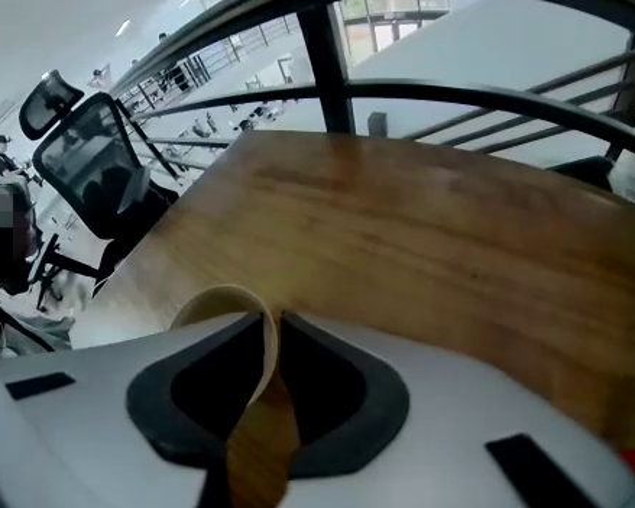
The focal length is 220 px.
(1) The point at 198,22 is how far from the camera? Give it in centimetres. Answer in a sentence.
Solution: It's roughly 26.1 cm from the lens.
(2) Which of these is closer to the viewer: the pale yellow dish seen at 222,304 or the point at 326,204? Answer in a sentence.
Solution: That's the pale yellow dish seen at 222,304.
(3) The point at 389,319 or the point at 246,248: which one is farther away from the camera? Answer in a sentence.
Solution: The point at 246,248 is the more distant one.
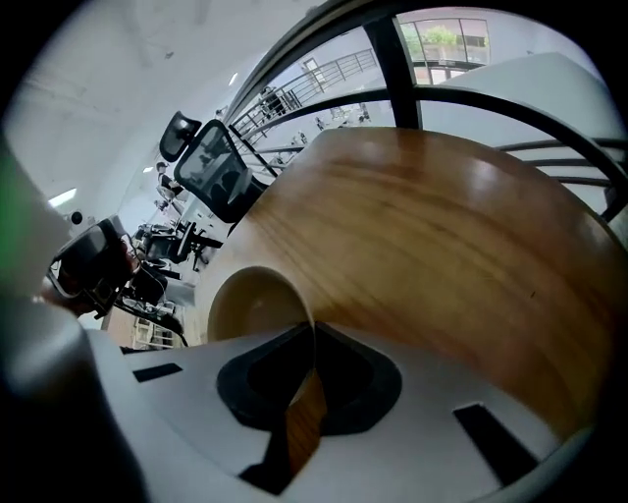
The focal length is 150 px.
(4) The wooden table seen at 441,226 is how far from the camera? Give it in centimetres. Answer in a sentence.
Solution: It's roughly 11.8 cm from the lens.
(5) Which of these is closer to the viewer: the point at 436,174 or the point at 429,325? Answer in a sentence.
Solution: That's the point at 429,325.
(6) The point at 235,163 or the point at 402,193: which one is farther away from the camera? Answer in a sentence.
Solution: The point at 235,163 is the more distant one.
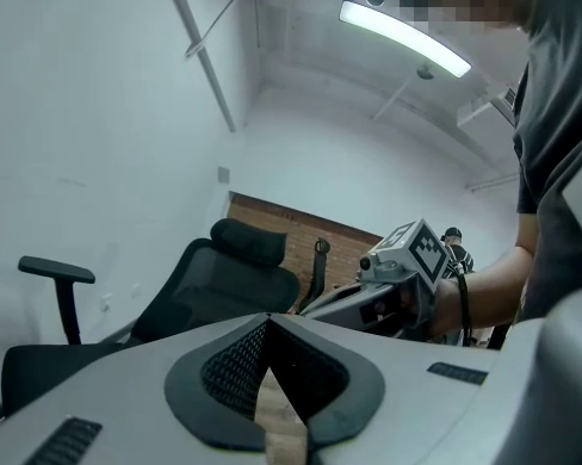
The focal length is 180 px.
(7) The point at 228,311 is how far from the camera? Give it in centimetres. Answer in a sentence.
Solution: It's roughly 59.8 cm from the lens.
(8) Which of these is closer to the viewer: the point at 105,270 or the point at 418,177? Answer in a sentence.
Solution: That's the point at 105,270.
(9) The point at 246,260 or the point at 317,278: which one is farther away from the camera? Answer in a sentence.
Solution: The point at 317,278 is the more distant one.
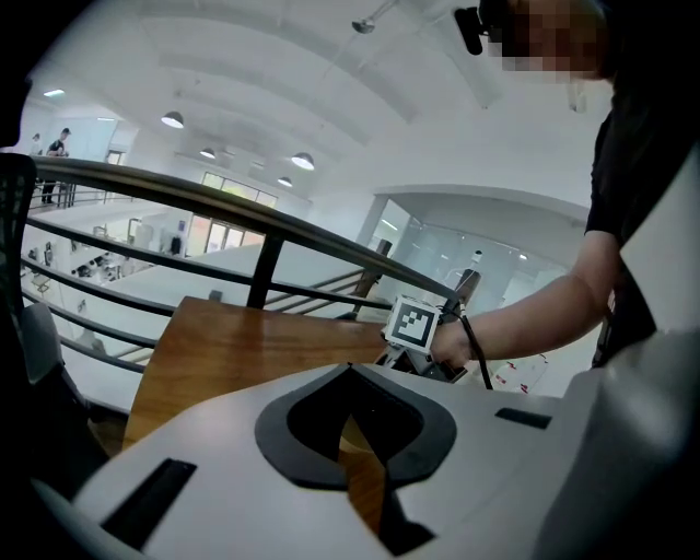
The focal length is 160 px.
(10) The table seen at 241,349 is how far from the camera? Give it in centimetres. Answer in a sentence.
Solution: It's roughly 28.7 cm from the lens.
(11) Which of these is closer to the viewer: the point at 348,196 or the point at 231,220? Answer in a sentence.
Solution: That's the point at 231,220.
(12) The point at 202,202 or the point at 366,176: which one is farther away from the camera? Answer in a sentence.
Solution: The point at 366,176 is the more distant one.
